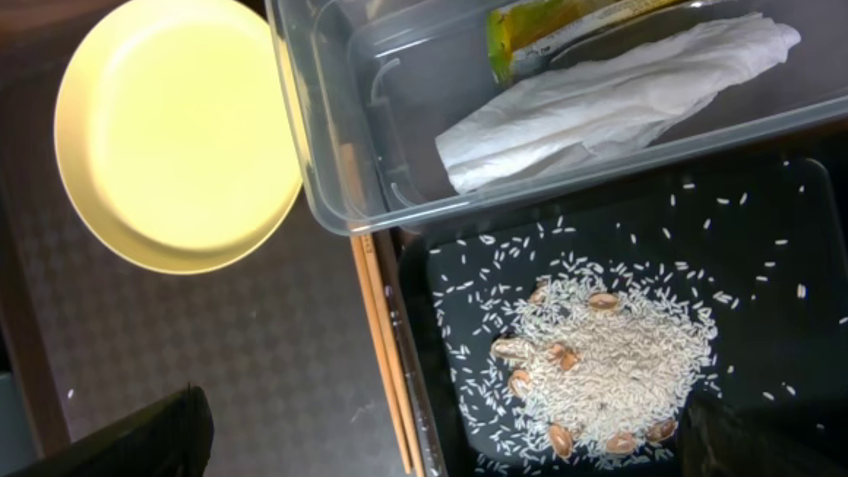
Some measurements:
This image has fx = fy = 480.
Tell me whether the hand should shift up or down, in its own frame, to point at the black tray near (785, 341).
For pointing at the black tray near (785, 341), the required vertical shift in gripper coordinates is down.
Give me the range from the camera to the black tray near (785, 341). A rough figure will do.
About 284 mm.
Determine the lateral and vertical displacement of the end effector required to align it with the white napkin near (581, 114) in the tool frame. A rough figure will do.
The offset is 79 mm to the right and 33 mm up.
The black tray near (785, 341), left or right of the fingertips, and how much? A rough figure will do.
Something like 209 mm to the right.
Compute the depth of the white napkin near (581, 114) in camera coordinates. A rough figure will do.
It's roughly 267 mm from the lens.
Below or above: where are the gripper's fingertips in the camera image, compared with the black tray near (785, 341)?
In the camera image, the gripper's fingertips are below the black tray near (785, 341).
